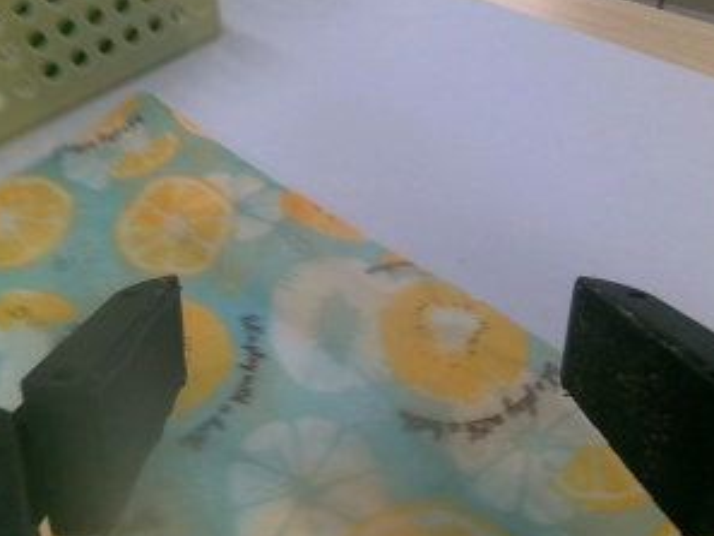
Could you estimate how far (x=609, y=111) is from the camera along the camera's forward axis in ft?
0.80

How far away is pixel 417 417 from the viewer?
0.489 ft

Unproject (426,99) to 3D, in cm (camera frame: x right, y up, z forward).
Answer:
(3.3, 8.1, 25.6)

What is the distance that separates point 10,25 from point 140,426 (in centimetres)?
22.3

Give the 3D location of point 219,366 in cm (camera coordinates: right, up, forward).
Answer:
(-4.3, -3.1, 15.9)

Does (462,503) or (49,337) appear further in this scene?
(49,337)

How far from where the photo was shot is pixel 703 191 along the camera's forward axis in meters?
0.21

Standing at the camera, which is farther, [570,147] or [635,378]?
[570,147]

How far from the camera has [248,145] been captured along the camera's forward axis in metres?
0.24

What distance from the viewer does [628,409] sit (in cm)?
8.2

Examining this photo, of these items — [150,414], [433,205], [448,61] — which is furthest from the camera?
[448,61]

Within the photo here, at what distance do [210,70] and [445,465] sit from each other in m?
0.24

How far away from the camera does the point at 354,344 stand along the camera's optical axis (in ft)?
0.54

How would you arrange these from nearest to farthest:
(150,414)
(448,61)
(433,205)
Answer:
1. (150,414)
2. (433,205)
3. (448,61)

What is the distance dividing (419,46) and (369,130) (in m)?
0.08

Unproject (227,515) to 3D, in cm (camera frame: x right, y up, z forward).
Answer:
(-3.4, -6.4, 13.2)

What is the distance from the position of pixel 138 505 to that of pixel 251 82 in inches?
8.32

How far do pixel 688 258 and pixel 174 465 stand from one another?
181mm

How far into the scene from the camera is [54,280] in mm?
181

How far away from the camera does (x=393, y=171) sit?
0.728 ft

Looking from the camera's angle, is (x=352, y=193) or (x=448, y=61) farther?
(x=448, y=61)

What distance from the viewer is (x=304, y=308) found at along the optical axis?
0.17 meters

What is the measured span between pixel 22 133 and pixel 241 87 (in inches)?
4.30
